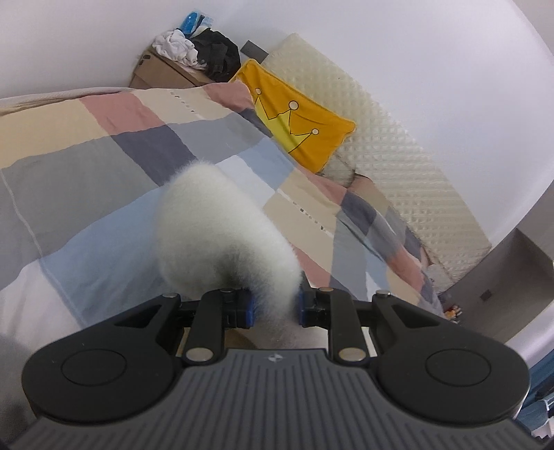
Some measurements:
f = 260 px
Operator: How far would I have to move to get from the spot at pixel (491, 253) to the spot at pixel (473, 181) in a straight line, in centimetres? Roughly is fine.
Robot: 51 centimetres
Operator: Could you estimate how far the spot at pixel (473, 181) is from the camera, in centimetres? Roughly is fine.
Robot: 124 centimetres
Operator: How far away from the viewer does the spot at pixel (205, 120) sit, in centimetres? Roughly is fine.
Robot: 78 centimetres
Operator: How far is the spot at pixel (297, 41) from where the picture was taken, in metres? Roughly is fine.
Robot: 1.16 metres
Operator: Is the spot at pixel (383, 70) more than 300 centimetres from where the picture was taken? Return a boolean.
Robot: false
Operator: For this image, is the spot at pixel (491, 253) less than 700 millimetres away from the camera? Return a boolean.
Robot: false
